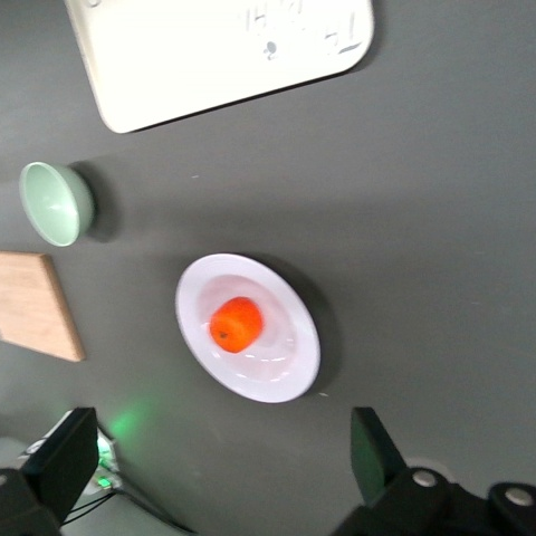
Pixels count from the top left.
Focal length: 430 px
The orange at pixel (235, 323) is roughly 72 millimeters across.
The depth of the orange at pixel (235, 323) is 539 millimeters.
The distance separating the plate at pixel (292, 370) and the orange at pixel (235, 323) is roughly 96 millimeters.
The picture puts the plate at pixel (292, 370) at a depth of 553 millimeters.
